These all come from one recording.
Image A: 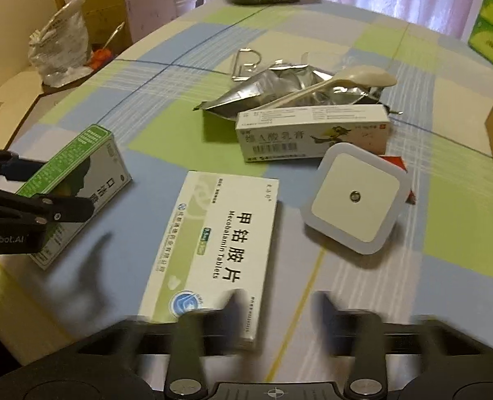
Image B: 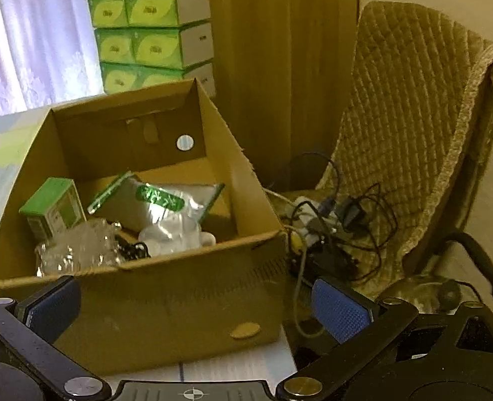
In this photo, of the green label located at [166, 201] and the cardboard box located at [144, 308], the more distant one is the green label.
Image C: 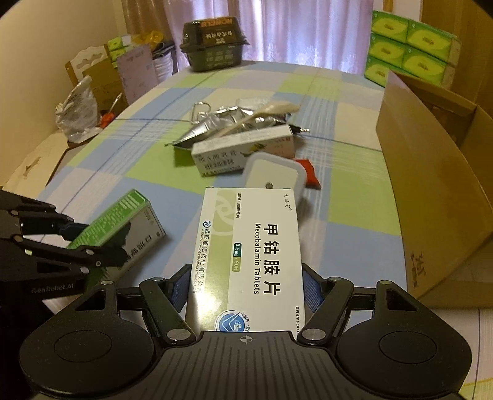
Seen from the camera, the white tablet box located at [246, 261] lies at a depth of 5.1in.
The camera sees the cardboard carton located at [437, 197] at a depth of 5.9in.
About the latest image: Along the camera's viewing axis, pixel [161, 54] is 46.9in out.
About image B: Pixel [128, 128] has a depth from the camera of 19.7in.
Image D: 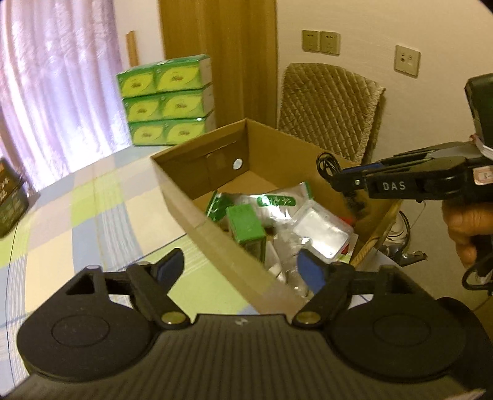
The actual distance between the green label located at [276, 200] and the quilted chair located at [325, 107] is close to 21.9in.
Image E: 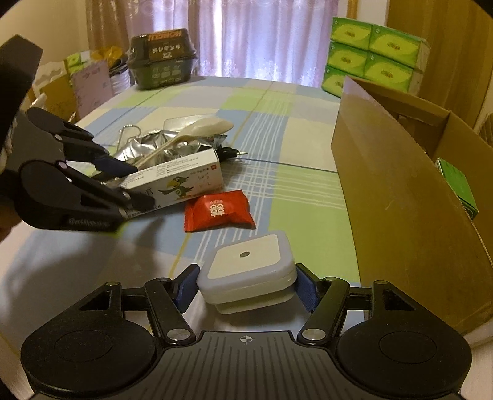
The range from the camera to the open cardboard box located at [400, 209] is 5.2in.
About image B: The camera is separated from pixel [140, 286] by 9.1in.
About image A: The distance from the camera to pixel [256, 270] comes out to 7.0in.
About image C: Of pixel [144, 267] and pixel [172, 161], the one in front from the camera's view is pixel [144, 267].
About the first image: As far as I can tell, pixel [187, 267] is 7.1in from the camera.
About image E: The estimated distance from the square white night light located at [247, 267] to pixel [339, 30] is 26.1in.
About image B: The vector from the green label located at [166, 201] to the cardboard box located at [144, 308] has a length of 6.6in.
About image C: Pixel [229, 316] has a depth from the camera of 4.4in.
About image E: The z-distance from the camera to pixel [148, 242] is 8.4in.
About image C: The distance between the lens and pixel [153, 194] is 11.2in.
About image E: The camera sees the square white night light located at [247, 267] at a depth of 4.6in.
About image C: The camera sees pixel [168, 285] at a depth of 4.0in.
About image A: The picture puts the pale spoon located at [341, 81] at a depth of 10.0in.
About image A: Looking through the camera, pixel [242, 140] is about 10.0in away.
